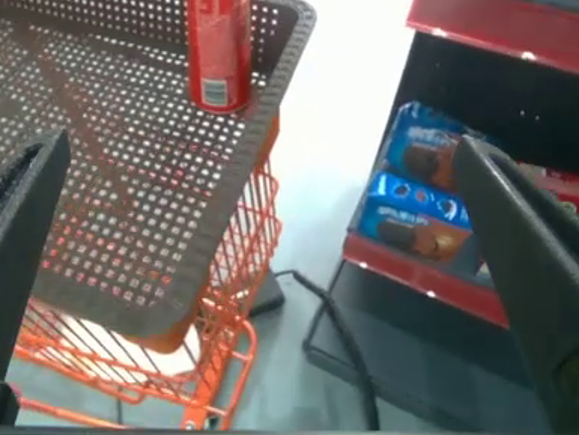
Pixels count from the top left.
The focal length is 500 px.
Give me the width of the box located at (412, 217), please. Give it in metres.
0.09 m
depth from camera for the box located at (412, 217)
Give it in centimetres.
65 cm
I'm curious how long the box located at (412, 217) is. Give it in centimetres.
13 cm
